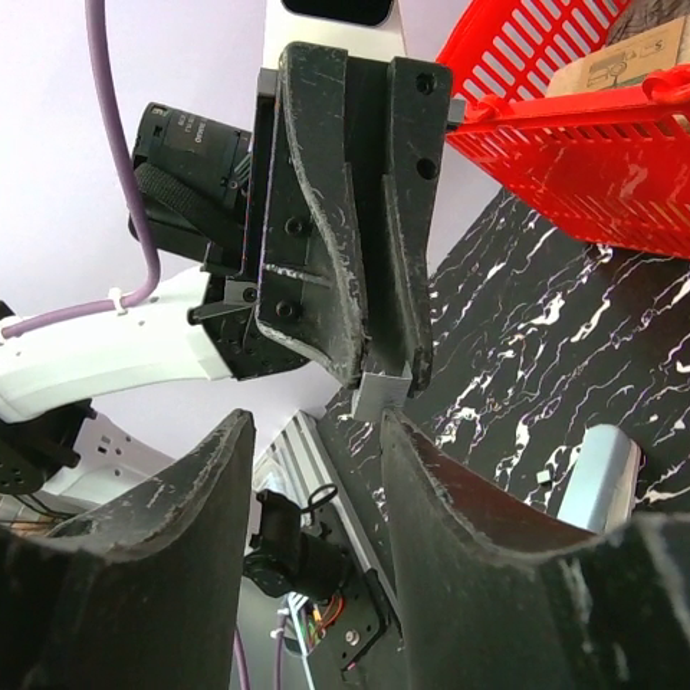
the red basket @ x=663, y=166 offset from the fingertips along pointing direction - 24 centimeters
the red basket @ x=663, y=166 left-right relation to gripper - right
